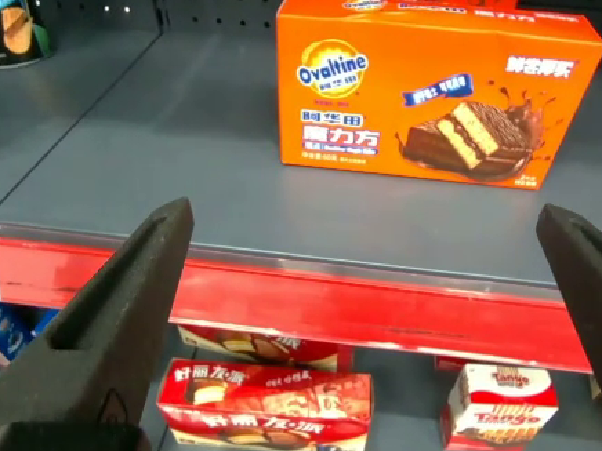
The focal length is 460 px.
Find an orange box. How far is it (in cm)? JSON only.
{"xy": [431, 90], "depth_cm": 27.1}
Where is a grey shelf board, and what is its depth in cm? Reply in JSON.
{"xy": [174, 138], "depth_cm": 34.1}
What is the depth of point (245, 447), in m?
0.568
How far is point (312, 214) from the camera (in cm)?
28.4
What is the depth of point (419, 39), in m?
0.254
